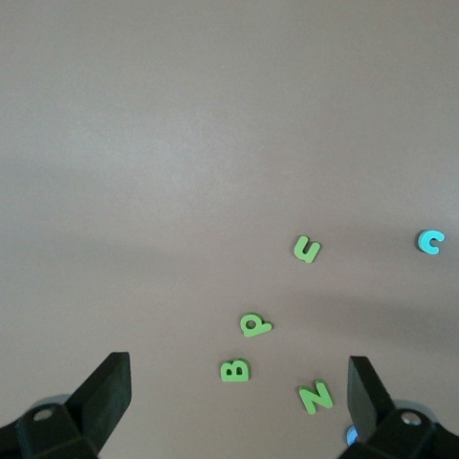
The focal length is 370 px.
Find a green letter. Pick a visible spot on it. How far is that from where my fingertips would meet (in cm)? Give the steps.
Where the fingertips would meet: pixel (239, 373), depth ≈ 16.4 cm
Green letter: pixel (310, 397), depth ≈ 41.3 cm
Ahead = object depth − fingertip depth = 41.3 − 16.4 = 24.9 cm
Right of the fingertips ≈ 6.3 cm
Down from the fingertips ≈ 12.1 cm
Distance = √(ahead² + right² + down²) = √(24.9² + 6.3² + 12.1²) = 28.4 cm
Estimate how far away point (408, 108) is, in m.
0.380
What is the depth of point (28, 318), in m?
0.444
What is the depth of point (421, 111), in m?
0.379
